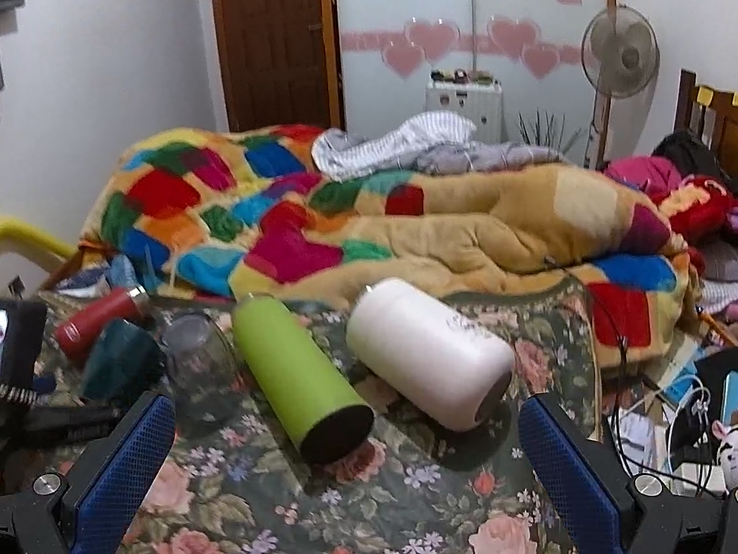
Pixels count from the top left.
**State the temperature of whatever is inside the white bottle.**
I can't tell the temperature of its contents from a photo.

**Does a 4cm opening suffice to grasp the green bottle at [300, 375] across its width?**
no

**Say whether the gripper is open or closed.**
It is open

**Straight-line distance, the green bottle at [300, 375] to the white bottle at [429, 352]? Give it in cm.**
10.1

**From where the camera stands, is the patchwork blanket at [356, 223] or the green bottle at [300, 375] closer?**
green bottle

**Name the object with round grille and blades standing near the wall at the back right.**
An electric fan

